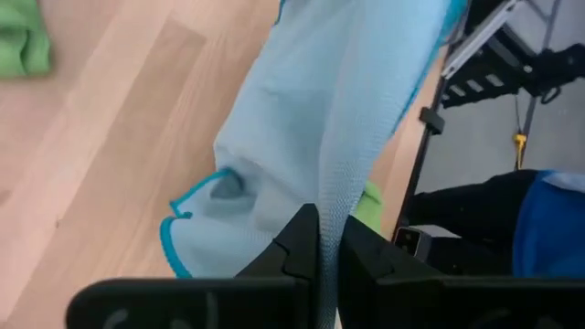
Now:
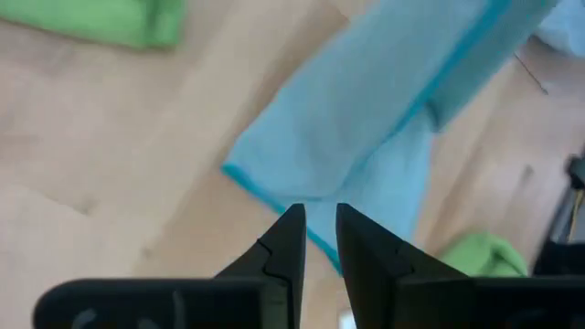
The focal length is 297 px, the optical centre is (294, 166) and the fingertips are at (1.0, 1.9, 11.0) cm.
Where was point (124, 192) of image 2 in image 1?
[31, 182]
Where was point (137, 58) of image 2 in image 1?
[16, 85]
